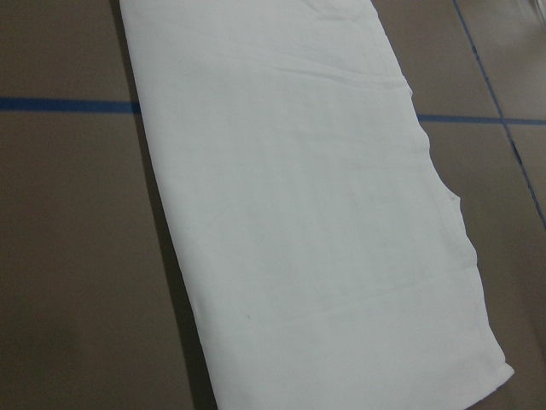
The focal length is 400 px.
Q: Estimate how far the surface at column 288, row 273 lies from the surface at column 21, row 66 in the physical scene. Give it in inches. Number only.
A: 8.2
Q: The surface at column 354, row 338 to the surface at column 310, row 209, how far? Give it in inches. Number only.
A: 4.0
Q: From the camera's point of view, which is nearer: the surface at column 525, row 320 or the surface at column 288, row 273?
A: surface at column 288, row 273
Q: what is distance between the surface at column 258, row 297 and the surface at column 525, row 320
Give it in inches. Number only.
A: 13.2
